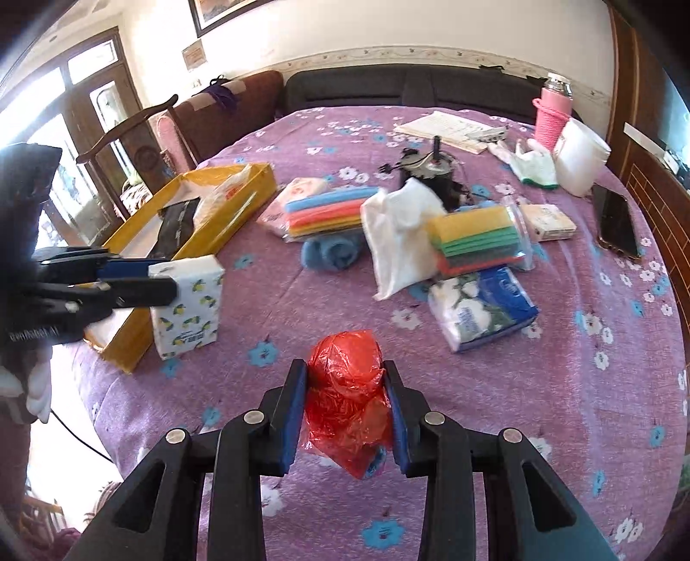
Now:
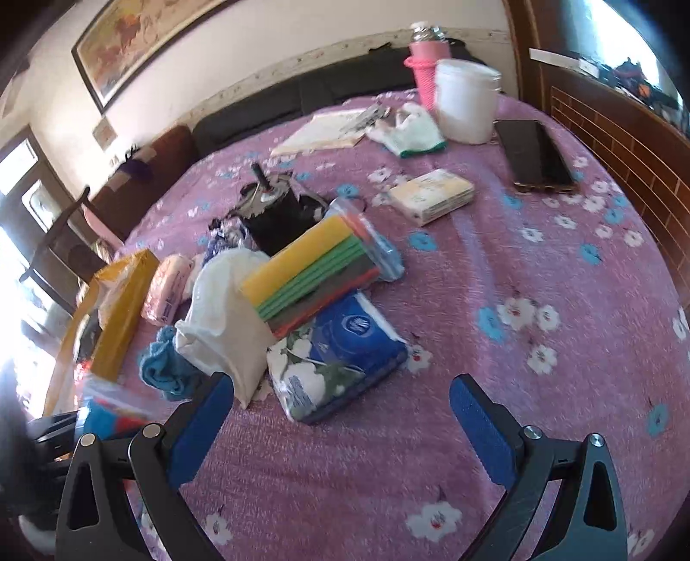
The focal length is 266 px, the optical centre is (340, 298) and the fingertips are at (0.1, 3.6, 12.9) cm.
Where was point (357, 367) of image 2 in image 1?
[510, 317]
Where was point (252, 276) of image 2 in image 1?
[442, 220]
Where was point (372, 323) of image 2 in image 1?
[518, 290]
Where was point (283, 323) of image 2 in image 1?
[457, 265]
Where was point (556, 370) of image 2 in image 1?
[607, 370]
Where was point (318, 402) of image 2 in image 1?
[483, 332]
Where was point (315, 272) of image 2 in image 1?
[488, 239]
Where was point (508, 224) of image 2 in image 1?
[593, 265]
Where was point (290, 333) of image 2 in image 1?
[460, 276]
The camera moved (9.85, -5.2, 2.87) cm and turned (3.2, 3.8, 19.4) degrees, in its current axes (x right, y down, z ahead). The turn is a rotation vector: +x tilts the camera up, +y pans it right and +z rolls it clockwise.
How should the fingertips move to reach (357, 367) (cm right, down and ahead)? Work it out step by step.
Same point in image 1: (510, 317)
Lens distortion: too large to triangulate
Depth ≈ 13.5 cm
Right of the camera = (x - centre x) * depth / focal length = (357 - 340) * 13.5 / 266 = 0.9 cm
Down from the camera = (y - centre y) * depth / focal length = (367 - 298) * 13.5 / 266 = 3.5 cm
From the fingertips = (right, down, depth) - fingertips = (0.9, 3.5, 13.5) - (0.1, 3.6, 12.9) = (0.8, -0.1, 0.6) cm
Between the fingers? maybe
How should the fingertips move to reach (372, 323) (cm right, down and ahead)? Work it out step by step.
Same point in image 1: (518, 290)
Lens distortion: too large to triangulate
Depth ≈ 14.7 cm
Right of the camera = (x - centre x) * depth / focal length = (372 - 340) * 14.7 / 266 = 1.8 cm
Down from the camera = (y - centre y) * depth / focal length = (323 - 298) * 14.7 / 266 = 1.4 cm
From the fingertips = (right, down, depth) - fingertips = (1.8, 1.4, 14.7) - (0.1, 3.6, 12.9) = (1.7, -2.2, 1.8) cm
Between the fingers? no
